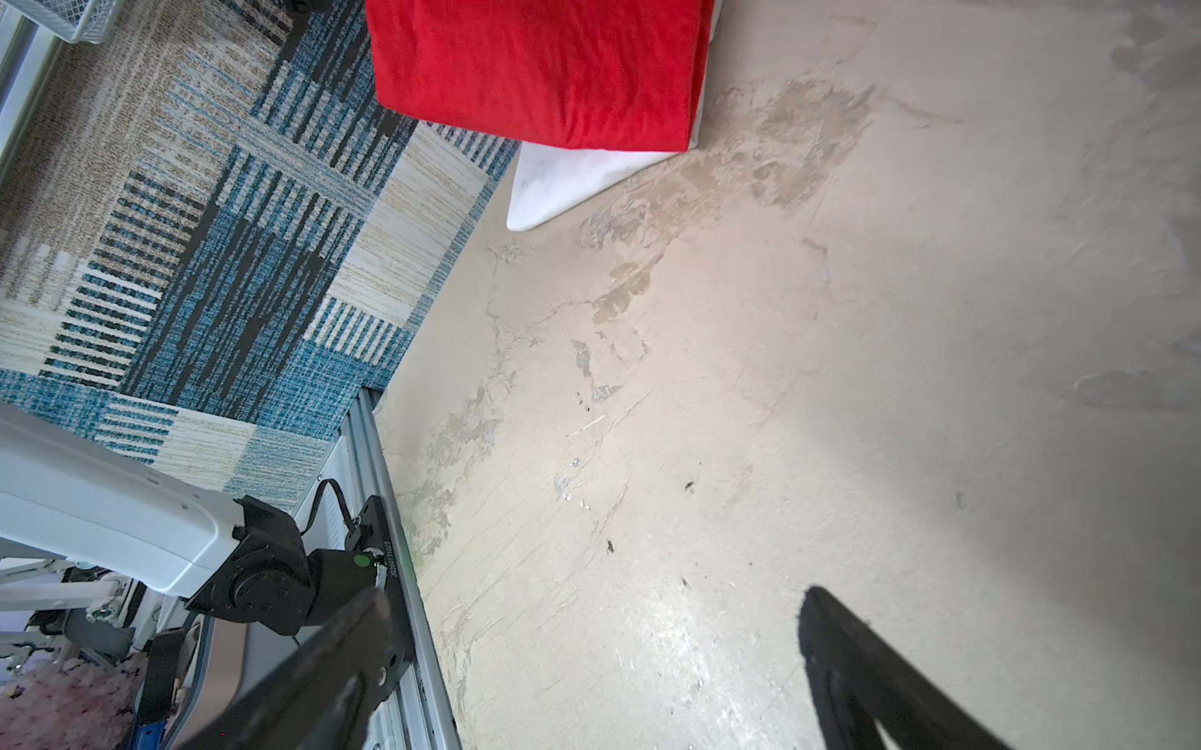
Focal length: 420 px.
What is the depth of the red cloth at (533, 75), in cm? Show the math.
Actual span ~ 24.2 cm
Opposite edges: (376, 75), (703, 75)
Apparent span = 703 - 376 = 327 px
Depth = focal length * actual span / apparent span = 420 * 24.2 / 327 = 31.1 cm
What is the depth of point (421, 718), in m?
0.334
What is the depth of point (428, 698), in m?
0.336
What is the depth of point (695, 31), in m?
0.308
